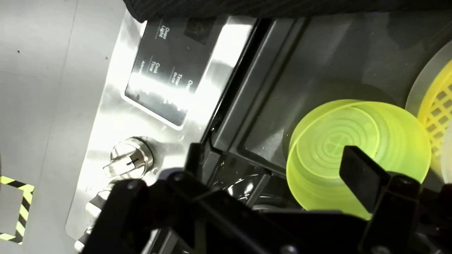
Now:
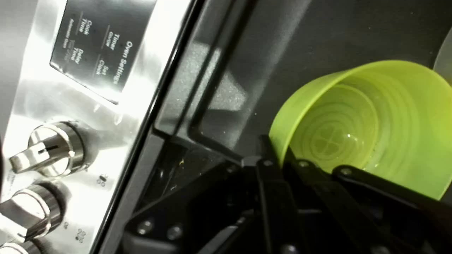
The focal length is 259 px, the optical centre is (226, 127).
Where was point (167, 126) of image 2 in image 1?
[223, 146]
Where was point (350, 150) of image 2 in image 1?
hidden
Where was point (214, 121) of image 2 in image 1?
[255, 141]
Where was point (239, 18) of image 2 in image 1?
[278, 69]
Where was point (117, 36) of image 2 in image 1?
[180, 75]
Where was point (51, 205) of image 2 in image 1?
hidden
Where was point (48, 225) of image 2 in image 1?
hidden
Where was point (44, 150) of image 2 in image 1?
[131, 162]
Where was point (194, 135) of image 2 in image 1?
[241, 151]
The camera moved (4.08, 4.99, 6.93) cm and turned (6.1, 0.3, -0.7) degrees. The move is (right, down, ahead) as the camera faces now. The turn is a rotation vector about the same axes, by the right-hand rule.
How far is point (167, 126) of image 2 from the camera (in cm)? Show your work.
Same point in image 1: (223, 146)
Lens distortion: small
With the camera's turn undone = (223, 146) rotated by (-6.1, -0.3, 0.7) degrees = (221, 174)
Shift in x = 221 − 167 = 54 px
Pixels from centre = 221 − 226 = -5 px
Depth = (focal length × move right − pixels from centre × move ahead) / shift = (259 × 4.08 − (-5) × 6.93) / 54 = (1056.72 − (-34.65)) / 54 = 1091.37 / 54 = 20.2 cm
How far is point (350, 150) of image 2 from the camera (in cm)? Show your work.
Same point in image 1: hidden, so can't triangulate
Depth by eye ≈ 19.9 cm
